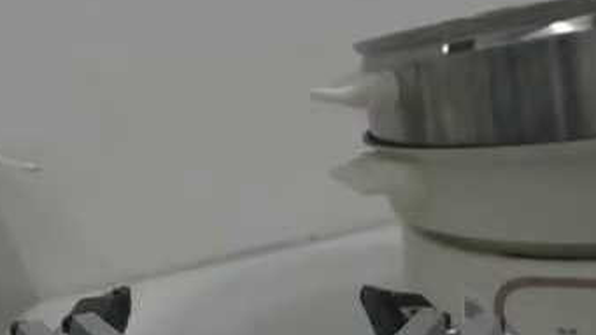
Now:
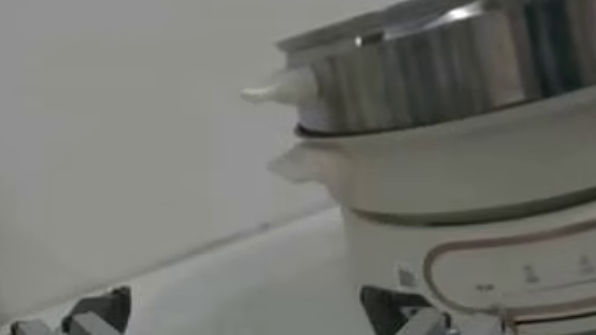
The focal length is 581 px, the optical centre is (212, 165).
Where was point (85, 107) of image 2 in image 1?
[141, 95]
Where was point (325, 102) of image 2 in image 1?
[403, 110]
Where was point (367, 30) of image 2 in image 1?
[457, 37]
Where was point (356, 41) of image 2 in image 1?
[443, 48]
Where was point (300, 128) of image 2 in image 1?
[369, 136]
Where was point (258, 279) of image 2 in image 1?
[300, 291]
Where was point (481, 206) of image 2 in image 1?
[572, 240]
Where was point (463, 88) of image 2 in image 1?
[561, 109]
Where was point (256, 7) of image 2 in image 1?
[328, 10]
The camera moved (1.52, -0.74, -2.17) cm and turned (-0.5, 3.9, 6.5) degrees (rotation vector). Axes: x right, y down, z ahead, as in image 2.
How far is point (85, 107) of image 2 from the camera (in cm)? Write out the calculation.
Same point in image 1: (141, 95)
Lens distortion: small
Without the rotation = (141, 95) rotated by (0.5, -3.9, -6.5) degrees = (93, 100)
Parallax in x = 93 - 85 = 8 px, too small to triangulate
Estimated depth: about 74.1 cm
